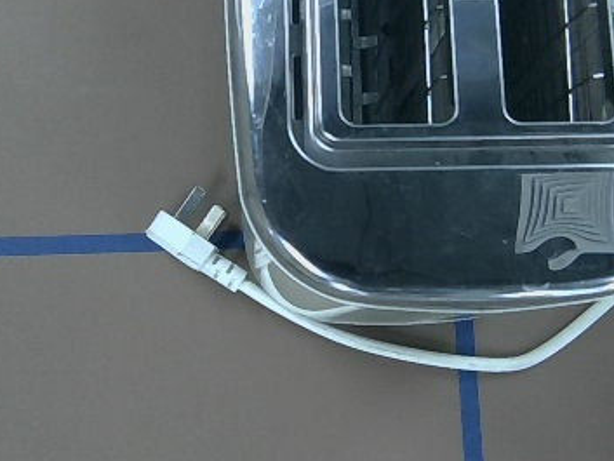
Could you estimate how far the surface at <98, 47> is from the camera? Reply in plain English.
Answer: That's 43.8 centimeters.
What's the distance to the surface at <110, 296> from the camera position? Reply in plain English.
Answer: 41.9 centimeters from the camera.
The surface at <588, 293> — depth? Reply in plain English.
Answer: The surface at <588, 293> sits about 25.1 centimeters away.
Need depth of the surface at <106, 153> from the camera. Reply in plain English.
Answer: About 43.0 centimeters from the camera.
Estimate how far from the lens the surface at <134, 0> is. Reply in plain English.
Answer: 44.3 centimeters from the camera.
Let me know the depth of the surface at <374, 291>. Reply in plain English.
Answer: 24.7 centimeters.
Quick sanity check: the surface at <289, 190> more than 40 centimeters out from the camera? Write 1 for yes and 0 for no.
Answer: 0
